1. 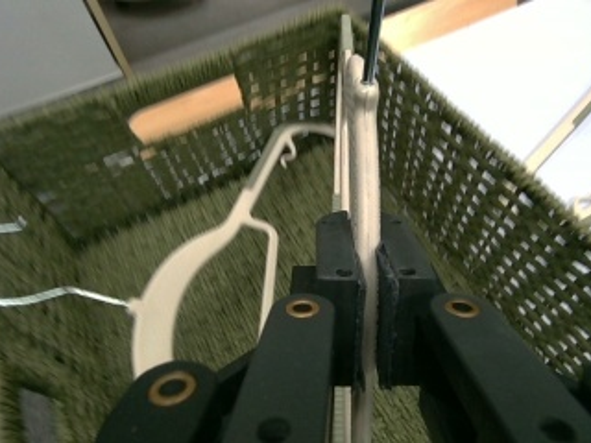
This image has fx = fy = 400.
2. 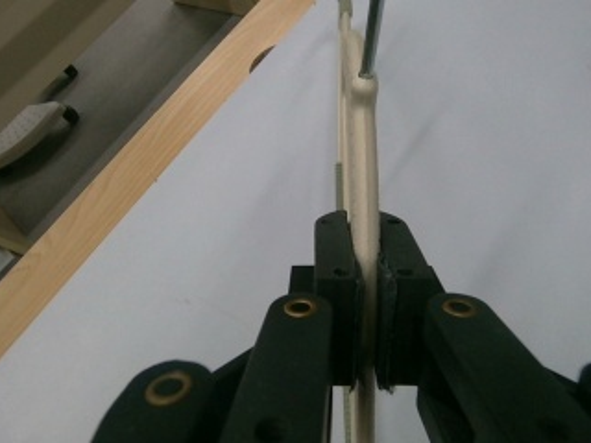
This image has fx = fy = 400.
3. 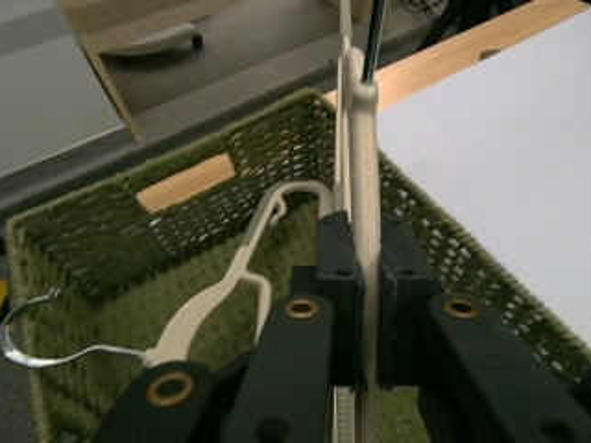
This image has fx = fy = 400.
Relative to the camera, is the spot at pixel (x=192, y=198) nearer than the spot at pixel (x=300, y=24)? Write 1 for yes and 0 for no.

1

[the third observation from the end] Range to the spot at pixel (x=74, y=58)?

125.0 centimetres

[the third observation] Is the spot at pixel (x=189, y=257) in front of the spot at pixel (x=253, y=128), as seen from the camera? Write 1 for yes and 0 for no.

0

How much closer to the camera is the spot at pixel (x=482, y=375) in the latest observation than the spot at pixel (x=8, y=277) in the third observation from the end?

15.1 centimetres

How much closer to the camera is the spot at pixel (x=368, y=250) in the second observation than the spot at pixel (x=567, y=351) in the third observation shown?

11.0 centimetres

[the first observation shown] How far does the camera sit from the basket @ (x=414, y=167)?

28.6 centimetres

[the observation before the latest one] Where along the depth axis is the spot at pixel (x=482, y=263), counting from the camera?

18.4 centimetres

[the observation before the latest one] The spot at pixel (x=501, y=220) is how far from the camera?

19.0 centimetres

